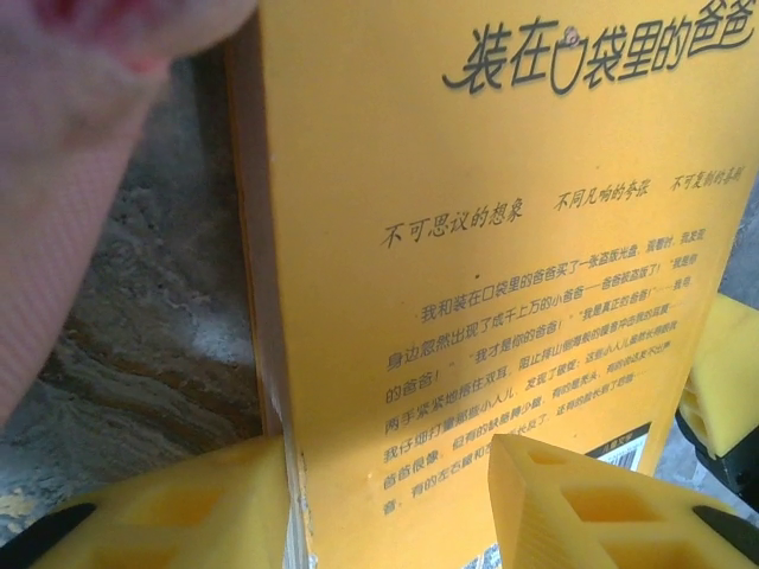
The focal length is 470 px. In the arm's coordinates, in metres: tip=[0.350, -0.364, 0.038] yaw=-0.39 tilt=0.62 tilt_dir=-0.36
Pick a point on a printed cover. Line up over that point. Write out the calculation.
Printed cover: at (498, 237)
Spot straight below the gripper: (383, 453)
Offset right in the picture ≈ 0.027 m
Offset up in the picture ≈ 0.040 m
Picture right, in the arm's axes = (cos(yaw), sin(yaw)) = (cos(-0.39), sin(-0.39)) = (0.925, -0.380)
Picture up, in the arm's axes = (-sin(yaw), cos(yaw)) = (0.380, 0.925)
Move = offset right × picture right + offset up × picture up = 0.027 × (0.925, -0.380) + 0.040 × (0.380, 0.925) = (0.040, 0.027) m
Target = tip + move = (0.350, -0.364) + (0.040, 0.027) = (0.390, -0.337) m
Length of the move = √(0.040² + 0.027²) = 0.048 m
Lined up already (within 0.02 m)? 0.048 ≥ 0.02, so no
